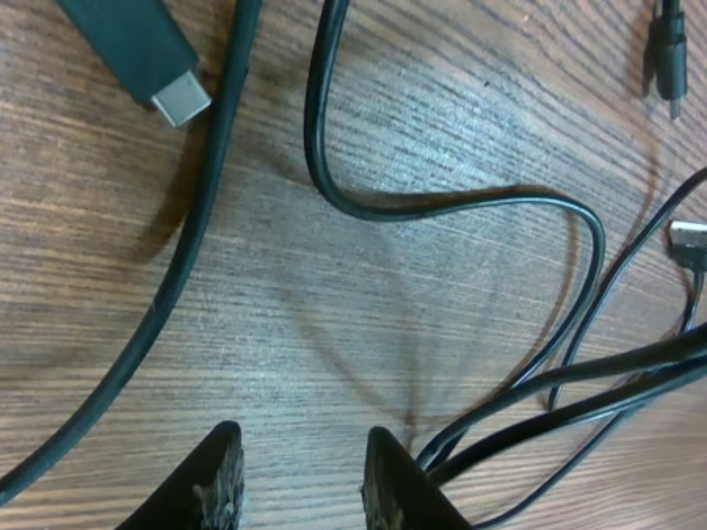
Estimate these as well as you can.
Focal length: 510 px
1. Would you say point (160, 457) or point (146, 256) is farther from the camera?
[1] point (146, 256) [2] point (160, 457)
2
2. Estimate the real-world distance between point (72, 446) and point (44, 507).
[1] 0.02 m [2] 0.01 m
1
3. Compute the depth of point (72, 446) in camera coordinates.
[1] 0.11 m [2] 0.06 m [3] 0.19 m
1
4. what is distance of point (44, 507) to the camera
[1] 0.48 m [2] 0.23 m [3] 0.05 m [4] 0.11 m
4
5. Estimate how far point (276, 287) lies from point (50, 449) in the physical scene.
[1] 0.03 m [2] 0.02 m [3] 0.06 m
3
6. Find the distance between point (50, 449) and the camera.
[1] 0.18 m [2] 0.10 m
2
